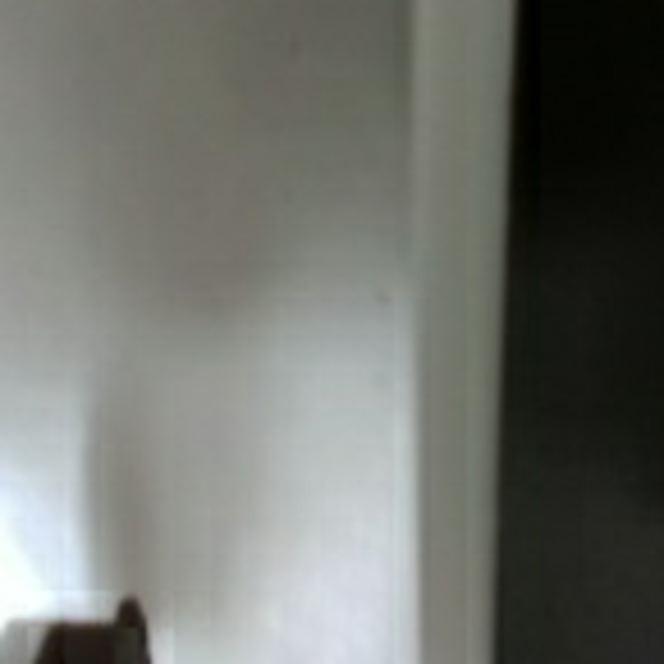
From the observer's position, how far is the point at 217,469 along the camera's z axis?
0.300ft

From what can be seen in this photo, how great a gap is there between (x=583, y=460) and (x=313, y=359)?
35mm

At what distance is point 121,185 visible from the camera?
84mm

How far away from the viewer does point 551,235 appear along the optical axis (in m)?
0.08

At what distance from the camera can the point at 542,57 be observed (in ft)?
0.26

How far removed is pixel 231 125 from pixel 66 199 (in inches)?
0.76

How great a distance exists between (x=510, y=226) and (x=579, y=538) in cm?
2.7

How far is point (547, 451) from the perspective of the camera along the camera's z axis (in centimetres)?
9.0

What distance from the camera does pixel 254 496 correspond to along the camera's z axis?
0.303 feet

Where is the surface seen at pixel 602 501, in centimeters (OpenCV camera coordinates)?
(3.5, 1.2, 9.2)

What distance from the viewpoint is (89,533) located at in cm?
9.4

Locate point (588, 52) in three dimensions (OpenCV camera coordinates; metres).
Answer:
(0.029, -0.018, 0.079)

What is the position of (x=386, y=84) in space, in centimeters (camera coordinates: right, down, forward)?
(0.6, -1.5, 7.9)

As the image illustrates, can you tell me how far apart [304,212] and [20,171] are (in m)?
0.03

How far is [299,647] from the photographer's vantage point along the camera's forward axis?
9.7 centimetres

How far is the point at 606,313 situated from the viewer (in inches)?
3.37
